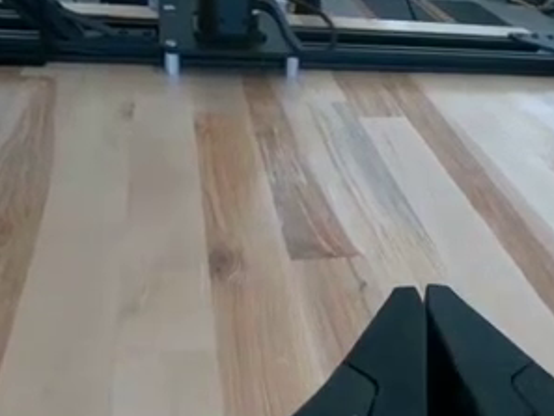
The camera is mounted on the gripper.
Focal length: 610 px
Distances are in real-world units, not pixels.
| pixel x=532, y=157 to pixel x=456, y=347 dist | 43 cm |
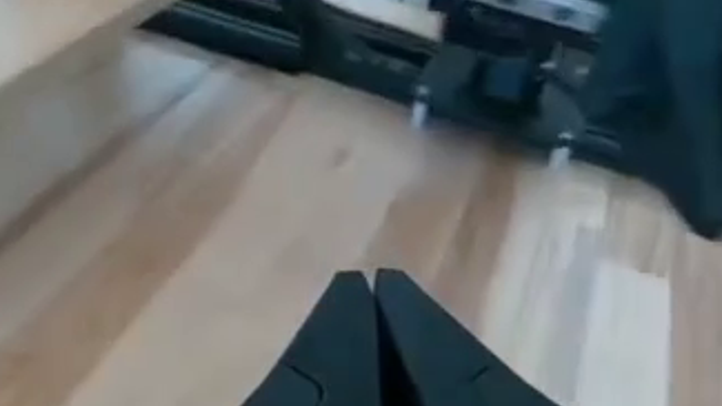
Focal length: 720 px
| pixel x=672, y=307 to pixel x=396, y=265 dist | 16 cm |
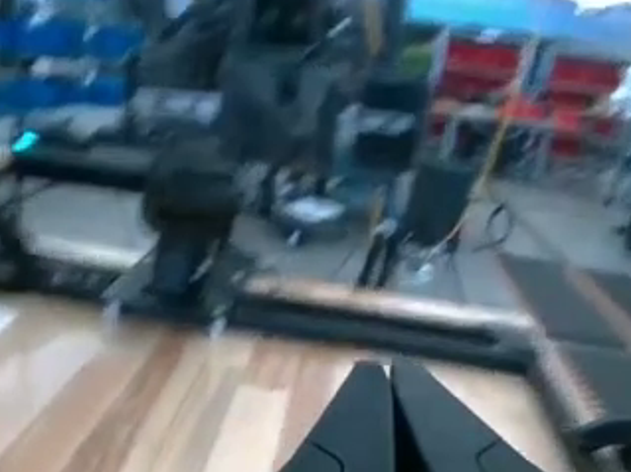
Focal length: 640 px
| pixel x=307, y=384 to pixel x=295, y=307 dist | 14 cm |
